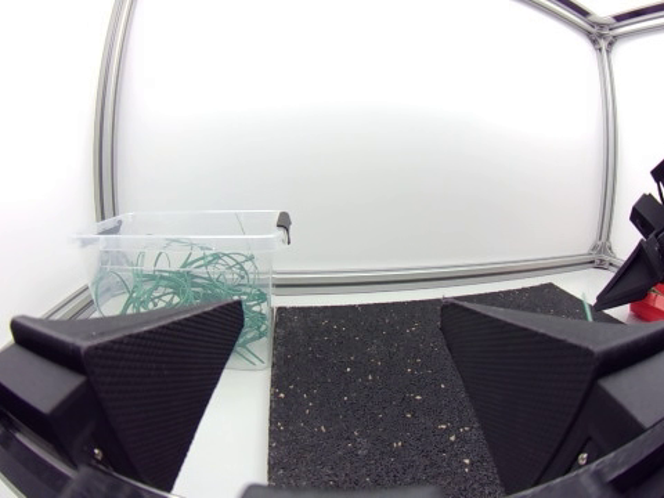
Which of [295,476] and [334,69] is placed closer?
[295,476]

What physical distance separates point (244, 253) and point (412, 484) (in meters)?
0.263

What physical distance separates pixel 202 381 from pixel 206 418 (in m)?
0.266

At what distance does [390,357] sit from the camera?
0.383m

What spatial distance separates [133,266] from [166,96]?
0.399 meters

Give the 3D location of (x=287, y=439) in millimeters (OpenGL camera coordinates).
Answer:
(-42, -174, -248)

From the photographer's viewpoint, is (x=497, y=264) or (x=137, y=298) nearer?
(x=137, y=298)

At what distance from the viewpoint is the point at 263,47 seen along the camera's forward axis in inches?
20.13

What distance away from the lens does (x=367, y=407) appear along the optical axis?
0.293 meters

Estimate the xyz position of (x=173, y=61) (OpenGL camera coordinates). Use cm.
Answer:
(-32.5, 37.0, -49.2)

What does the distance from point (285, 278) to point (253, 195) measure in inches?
6.81

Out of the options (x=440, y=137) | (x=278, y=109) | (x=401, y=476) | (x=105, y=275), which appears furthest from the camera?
(x=440, y=137)

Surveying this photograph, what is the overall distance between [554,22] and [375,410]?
1021 millimetres

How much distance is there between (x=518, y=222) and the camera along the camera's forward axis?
0.687 metres

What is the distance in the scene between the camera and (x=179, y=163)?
555 millimetres

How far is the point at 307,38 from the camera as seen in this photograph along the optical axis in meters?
0.516

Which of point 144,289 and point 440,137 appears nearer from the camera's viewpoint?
point 144,289

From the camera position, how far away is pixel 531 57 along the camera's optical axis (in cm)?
57.1

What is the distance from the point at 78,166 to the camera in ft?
1.419

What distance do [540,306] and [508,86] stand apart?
0.507 m

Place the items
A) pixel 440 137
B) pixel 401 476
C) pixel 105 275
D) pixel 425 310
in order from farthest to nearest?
pixel 440 137 → pixel 425 310 → pixel 105 275 → pixel 401 476

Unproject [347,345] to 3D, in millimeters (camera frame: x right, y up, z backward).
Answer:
(21, -131, -414)

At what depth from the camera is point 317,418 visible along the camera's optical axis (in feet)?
0.909
